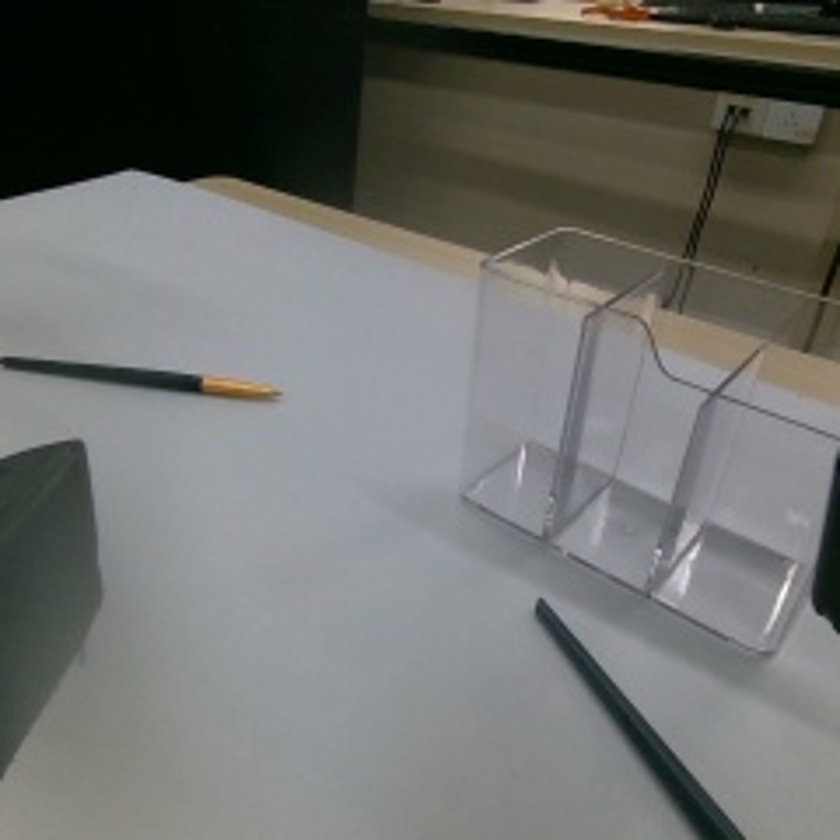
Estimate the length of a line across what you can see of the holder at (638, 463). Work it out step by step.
True size ~ 11.3 cm
Edges: (581, 562), (720, 271)
Size in pixels = sqrt((720 - 581)**2 + (562 - 271)**2) = 322 px
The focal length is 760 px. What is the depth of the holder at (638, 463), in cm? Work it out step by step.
Distance = focal length * true size / size in pixels = 760 * 11.3 / 322 = 26.7 cm
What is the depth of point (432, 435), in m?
0.350
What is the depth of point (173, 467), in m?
0.322
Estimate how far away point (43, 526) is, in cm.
7.3
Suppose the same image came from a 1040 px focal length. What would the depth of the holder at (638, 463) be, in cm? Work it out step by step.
Distance = focal length * true size / size in pixels = 1040 * 11.3 / 322 = 36.5 cm
